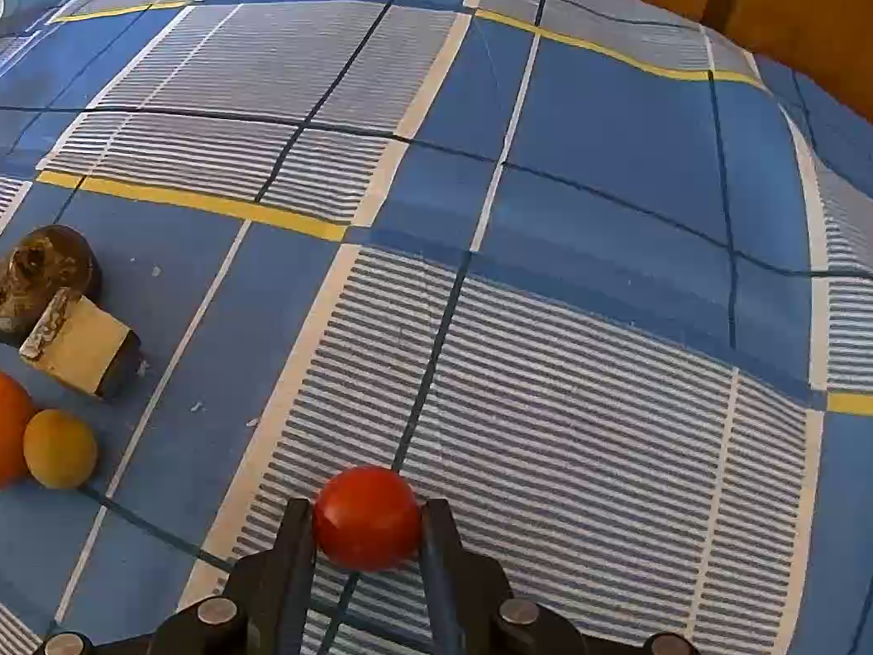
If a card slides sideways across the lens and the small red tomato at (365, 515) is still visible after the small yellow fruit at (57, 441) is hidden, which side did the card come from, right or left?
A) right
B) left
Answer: B)
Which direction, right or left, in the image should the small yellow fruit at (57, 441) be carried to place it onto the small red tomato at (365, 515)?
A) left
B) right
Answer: B)
